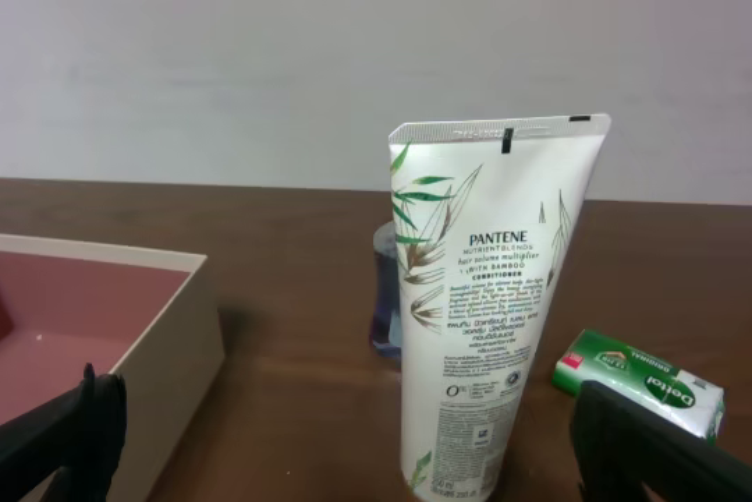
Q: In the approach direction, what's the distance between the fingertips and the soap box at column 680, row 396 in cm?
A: about 14.1 cm
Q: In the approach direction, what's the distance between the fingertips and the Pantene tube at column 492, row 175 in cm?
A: about 7.6 cm
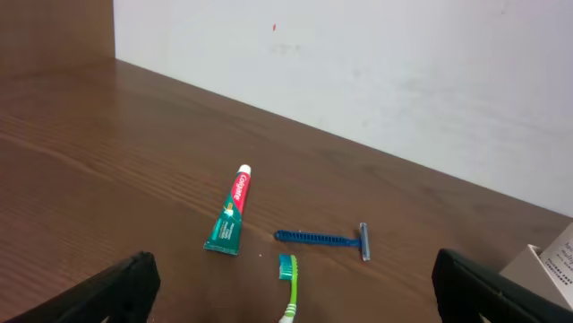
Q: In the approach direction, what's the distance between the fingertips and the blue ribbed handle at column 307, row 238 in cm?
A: about 19.5 cm
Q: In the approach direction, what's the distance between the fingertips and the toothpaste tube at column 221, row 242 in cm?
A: about 15.9 cm
